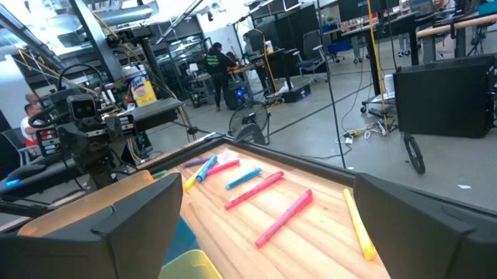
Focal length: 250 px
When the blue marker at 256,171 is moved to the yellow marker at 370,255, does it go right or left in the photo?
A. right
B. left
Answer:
A. right
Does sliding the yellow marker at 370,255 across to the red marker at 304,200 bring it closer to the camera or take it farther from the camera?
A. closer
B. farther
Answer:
B. farther
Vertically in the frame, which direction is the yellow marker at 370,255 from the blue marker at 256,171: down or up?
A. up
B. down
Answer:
B. down
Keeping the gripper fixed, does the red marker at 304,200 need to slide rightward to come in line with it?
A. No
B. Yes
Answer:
A. No
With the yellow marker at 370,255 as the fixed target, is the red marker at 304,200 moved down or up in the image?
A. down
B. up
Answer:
A. down
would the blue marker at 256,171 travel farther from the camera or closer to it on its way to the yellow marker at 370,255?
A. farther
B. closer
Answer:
B. closer
